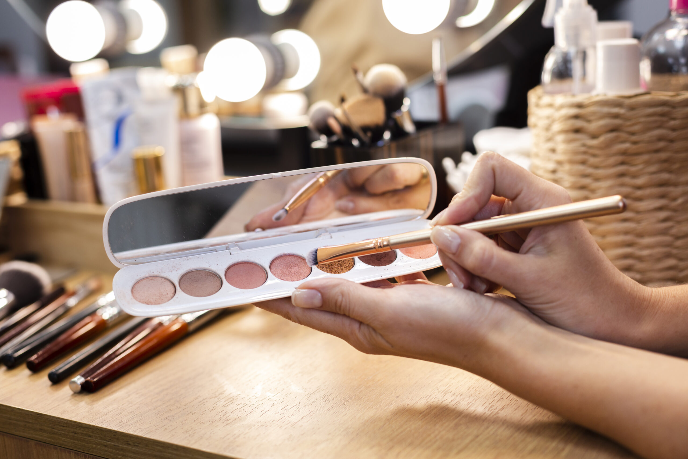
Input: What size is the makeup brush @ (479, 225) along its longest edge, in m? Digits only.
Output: 0.156
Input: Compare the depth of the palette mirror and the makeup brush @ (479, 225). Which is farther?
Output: palette mirror
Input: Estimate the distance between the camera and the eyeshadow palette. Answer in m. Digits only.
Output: 0.491
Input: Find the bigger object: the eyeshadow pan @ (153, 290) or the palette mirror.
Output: palette mirror
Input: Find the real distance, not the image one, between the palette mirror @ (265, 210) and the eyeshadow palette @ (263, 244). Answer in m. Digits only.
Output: 0.021
